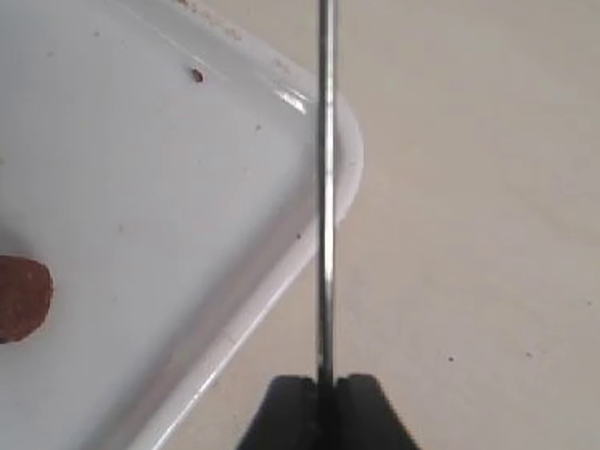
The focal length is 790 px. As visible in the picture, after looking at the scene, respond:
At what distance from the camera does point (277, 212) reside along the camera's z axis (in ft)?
0.764

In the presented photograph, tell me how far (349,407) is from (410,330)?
118 mm

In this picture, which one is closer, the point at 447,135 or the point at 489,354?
the point at 489,354

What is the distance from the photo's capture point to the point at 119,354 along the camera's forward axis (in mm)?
226

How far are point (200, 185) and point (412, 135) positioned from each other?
66 mm

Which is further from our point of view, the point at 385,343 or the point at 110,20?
the point at 110,20

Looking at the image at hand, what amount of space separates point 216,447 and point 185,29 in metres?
0.129

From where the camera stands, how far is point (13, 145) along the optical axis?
252mm

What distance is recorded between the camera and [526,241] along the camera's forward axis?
0.222m

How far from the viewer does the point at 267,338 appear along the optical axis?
0.223m

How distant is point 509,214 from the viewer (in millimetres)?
225

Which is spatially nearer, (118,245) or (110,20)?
(118,245)

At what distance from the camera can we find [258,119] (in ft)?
0.801

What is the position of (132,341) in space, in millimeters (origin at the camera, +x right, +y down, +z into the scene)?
(-47, 33, 227)

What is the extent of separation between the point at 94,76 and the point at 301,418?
0.185m

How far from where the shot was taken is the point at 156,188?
241mm

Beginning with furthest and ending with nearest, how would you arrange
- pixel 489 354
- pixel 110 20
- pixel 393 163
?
pixel 110 20 > pixel 393 163 > pixel 489 354

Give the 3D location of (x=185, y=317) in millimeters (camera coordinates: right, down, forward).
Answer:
(-32, 26, 227)

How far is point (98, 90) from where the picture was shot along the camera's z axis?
0.255 meters

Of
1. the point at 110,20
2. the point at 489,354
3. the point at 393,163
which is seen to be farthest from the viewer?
the point at 110,20

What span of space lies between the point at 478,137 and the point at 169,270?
9.9 cm

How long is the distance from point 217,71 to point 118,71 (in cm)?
3.3

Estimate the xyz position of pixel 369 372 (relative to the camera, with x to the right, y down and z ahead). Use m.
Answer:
(0.019, 0.040, 0.216)
